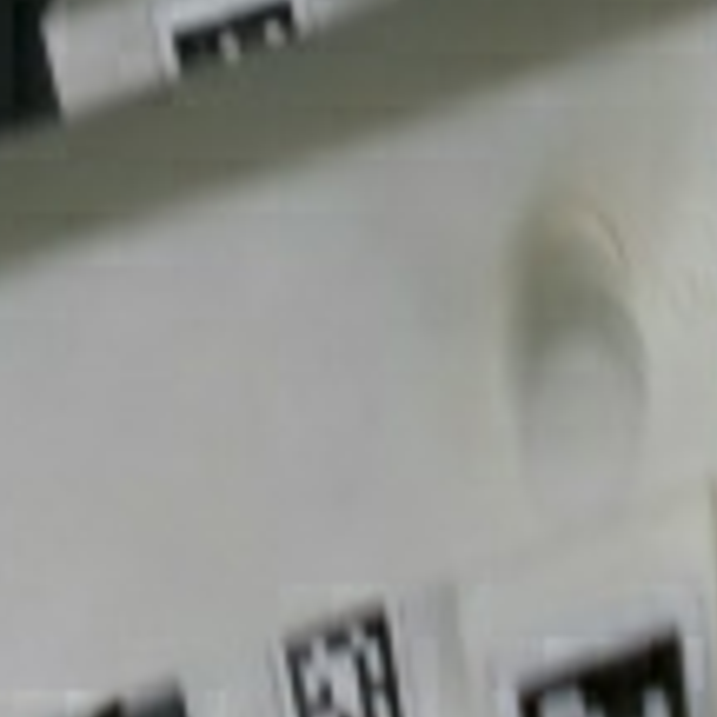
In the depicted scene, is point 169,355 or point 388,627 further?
point 388,627

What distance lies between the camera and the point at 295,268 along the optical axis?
11.1 cm

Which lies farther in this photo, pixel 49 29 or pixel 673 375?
pixel 49 29

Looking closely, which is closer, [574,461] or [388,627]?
[574,461]

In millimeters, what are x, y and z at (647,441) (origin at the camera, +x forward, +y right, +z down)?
(114, 32, 5)

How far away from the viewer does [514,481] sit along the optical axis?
11.6cm

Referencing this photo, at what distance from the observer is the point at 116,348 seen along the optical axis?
0.114m

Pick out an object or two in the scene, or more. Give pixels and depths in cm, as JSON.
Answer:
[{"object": "chair", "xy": [481, 288], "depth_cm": 11.1}]

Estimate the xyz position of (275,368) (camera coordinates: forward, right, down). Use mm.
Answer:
(114, -9, 1)

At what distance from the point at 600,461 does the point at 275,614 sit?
0.041 m

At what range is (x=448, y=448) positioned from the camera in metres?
0.115

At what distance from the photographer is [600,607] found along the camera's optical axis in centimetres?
12.0

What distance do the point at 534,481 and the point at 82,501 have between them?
5.0 cm

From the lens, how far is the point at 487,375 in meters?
0.113

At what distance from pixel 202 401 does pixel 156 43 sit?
0.069 metres

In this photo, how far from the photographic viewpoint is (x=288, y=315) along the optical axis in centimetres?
11.2

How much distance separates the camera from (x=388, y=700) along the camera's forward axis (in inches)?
8.28

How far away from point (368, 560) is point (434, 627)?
90mm
